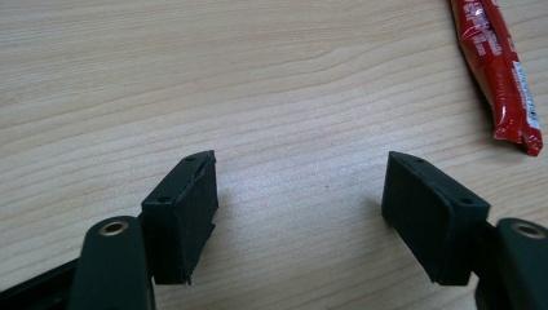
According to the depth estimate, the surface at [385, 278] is 0.093 m from the camera.
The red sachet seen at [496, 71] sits 0.131 m from the camera.
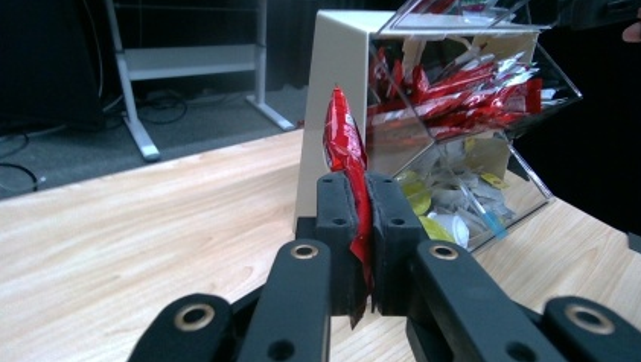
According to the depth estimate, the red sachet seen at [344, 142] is 0.118 m from the camera.
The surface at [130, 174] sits 0.453 m from the camera.
